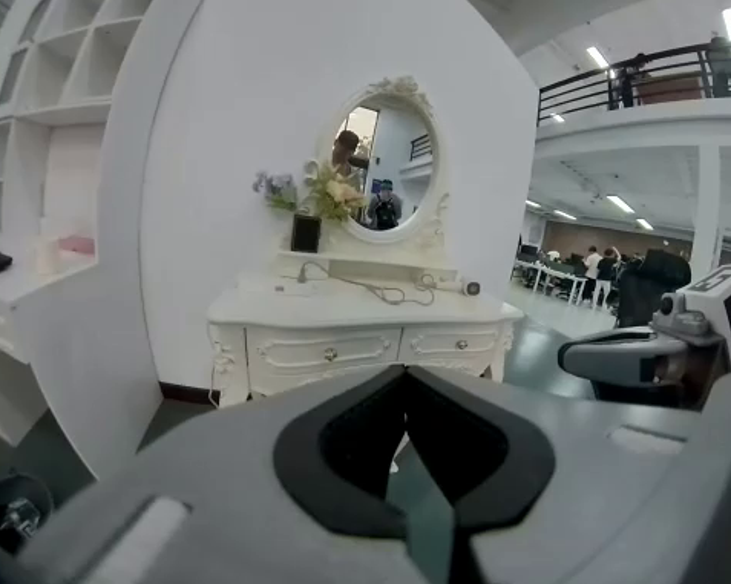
Operator: Estimate the depth separation of the spot at x=561, y=132 relative to the spot at x=334, y=69. I need it in cm.
Robot: 146.4
Operator: How far back from the lens is the spot at x=377, y=275 (cm)?
Robot: 94.4
Operator: What's the depth of the spot at x=353, y=77 in this frame (cm)?
Robot: 71.6
Operator: Can you tell if the spot at x=431, y=226 is closer to the camera than the spot at x=555, y=210? Return a boolean.
Robot: true
Operator: the depth at the spot at x=249, y=247 (cm)?
Robot: 90.4
